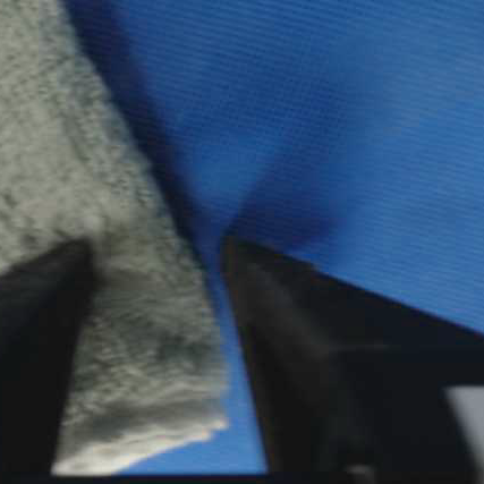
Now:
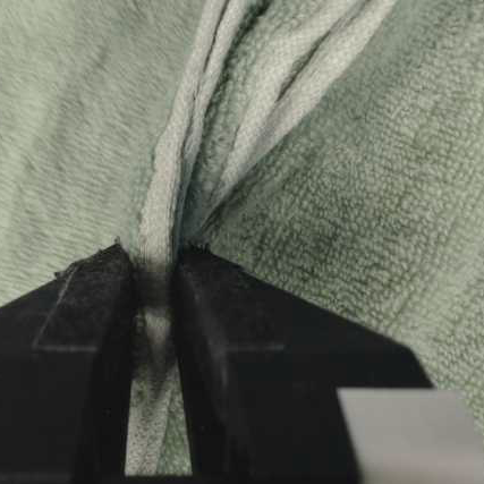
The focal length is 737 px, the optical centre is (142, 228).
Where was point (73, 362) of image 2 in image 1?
on the gripper
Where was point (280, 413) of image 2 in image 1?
on the gripper
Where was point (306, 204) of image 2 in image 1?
out of view
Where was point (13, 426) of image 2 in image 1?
on the gripper
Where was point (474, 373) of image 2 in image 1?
out of view
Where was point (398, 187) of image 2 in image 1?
out of view
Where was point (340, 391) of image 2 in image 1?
on the gripper
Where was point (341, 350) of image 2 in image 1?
on the gripper
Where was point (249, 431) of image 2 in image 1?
on the gripper
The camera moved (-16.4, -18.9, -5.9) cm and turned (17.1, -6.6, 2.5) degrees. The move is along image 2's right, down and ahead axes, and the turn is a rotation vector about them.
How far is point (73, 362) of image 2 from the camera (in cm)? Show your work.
Match in image 1: it moves with the camera, so can't triangulate
Depth by eye: about 8.7 cm
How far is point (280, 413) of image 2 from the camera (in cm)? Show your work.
Match in image 1: it moves with the camera, so can't triangulate
Depth by eye: about 7.8 cm
